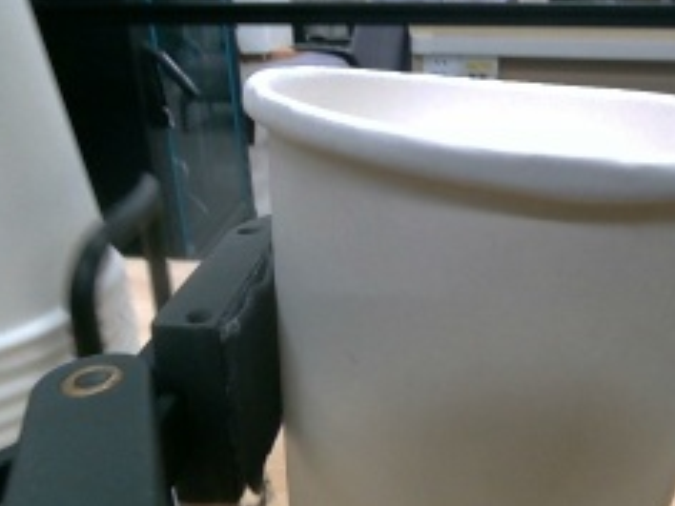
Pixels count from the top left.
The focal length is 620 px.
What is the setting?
It looks like an indoor workspace with a light wood-coloured surface and a dark chair in the background.
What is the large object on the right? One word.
Cup
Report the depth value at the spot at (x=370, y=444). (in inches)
3 inches.
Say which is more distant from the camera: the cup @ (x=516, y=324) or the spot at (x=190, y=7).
The spot at (x=190, y=7).
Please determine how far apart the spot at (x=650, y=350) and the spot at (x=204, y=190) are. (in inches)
71 inches.
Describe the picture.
A close-up shows a dark gripper finger against a large white cup, with more white stacked-looking items at the left and a blurry room behind.
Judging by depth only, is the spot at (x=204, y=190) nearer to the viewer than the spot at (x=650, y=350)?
No.
